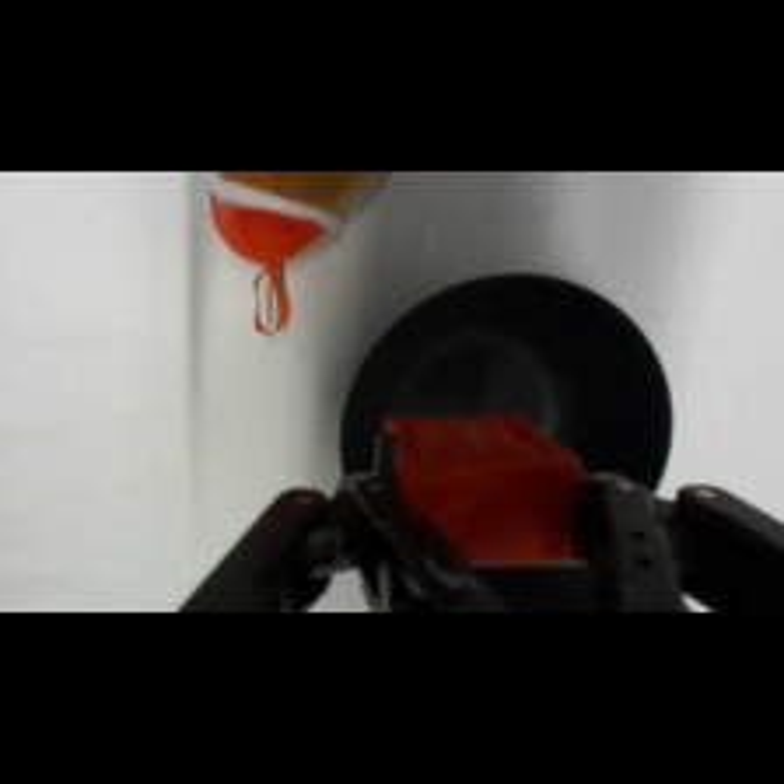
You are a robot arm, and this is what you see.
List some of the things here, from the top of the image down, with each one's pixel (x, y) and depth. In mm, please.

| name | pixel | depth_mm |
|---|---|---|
| orange plush toy | [267, 218] | 205 |
| black bowl | [558, 355] | 254 |

